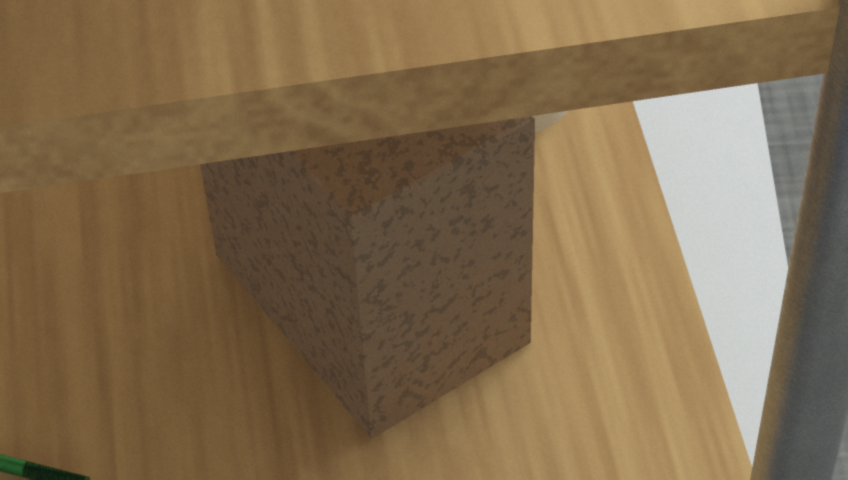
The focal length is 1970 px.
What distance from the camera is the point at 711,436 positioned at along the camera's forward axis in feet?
1.823

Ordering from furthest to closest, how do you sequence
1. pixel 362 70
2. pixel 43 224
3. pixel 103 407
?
pixel 43 224, pixel 103 407, pixel 362 70

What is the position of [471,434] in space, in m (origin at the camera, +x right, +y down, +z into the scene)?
(0.014, 0.055, 0.559)

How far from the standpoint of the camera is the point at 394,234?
49.8 cm

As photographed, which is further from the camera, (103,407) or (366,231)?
(103,407)

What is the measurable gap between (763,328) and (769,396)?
128mm

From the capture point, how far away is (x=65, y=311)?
59.1cm

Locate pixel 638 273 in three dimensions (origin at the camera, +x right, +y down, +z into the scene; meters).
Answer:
(0.065, 0.010, 0.594)

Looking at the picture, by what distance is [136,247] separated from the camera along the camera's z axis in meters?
0.606

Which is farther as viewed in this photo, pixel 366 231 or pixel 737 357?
pixel 737 357

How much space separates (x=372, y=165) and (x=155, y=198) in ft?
0.473

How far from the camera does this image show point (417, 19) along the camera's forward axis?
1.238 feet

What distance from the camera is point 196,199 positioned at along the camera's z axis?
618 millimetres

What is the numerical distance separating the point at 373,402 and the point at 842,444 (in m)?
0.140

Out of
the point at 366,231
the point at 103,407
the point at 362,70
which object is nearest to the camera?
the point at 362,70

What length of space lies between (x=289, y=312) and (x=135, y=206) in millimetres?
79

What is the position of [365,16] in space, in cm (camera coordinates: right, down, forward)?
(-1.1, -4.3, 37.8)

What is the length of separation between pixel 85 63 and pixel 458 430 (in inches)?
8.63

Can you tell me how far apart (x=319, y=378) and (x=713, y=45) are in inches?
8.91

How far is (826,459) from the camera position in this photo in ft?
1.591

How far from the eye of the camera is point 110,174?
378 millimetres

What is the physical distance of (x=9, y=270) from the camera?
602mm
